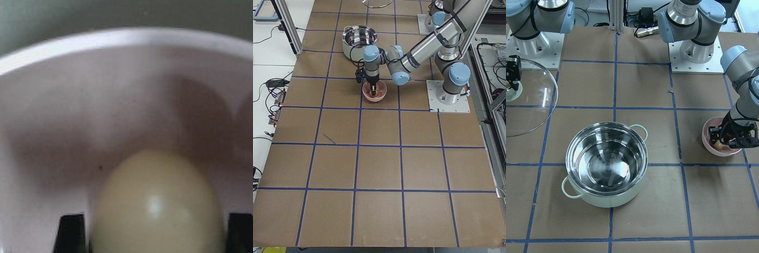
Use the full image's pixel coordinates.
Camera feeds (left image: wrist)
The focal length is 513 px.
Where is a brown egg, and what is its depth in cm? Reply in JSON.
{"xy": [156, 238], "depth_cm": 13.8}
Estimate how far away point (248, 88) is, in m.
0.14
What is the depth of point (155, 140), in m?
0.17
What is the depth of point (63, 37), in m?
0.17
